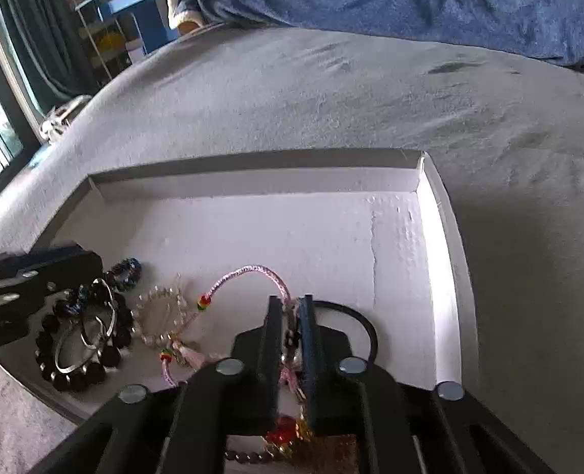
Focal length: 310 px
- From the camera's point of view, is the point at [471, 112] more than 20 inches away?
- No
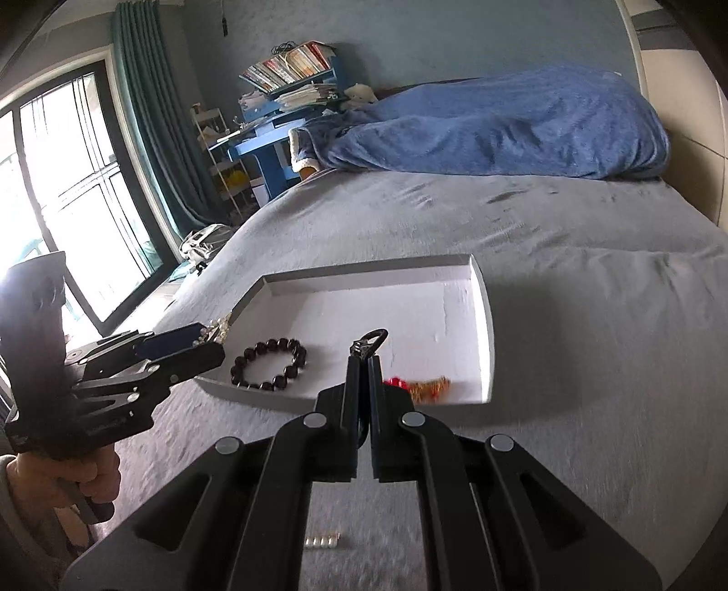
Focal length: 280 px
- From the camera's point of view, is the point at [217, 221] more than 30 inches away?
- Yes
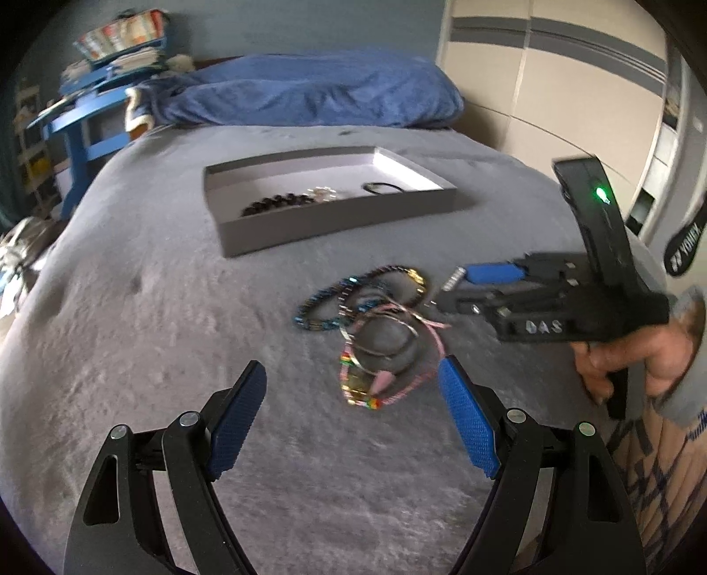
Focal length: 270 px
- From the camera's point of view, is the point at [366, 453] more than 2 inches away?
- Yes
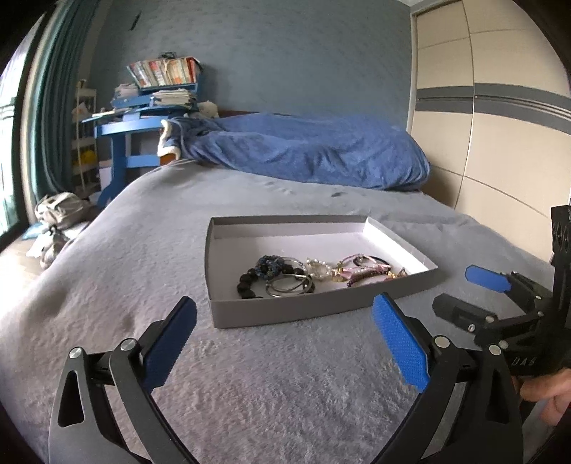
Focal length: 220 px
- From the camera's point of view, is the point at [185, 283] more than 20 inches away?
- No
